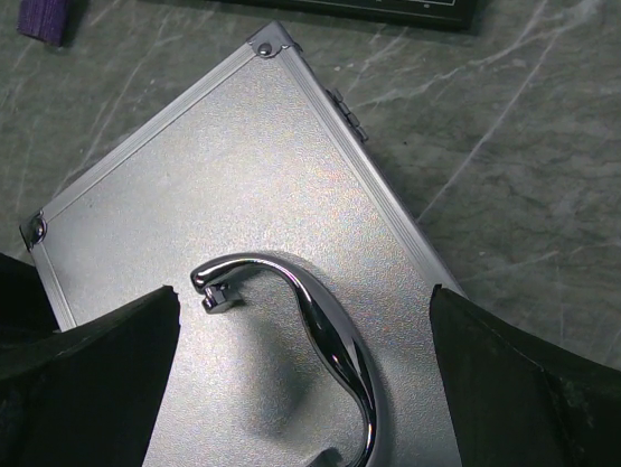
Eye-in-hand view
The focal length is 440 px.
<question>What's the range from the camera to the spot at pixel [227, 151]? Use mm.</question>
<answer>Approx. 185 millimeters</answer>
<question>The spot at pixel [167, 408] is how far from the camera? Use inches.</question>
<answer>Approx. 7.0 inches</answer>
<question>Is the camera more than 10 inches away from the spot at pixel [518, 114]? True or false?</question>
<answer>True</answer>
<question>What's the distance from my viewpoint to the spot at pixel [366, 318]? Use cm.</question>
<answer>Approx. 15.9 centimeters</answer>
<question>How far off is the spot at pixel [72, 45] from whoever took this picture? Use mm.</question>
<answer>Approx. 440 millimeters</answer>
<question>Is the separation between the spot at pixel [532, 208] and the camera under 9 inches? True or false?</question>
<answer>False</answer>
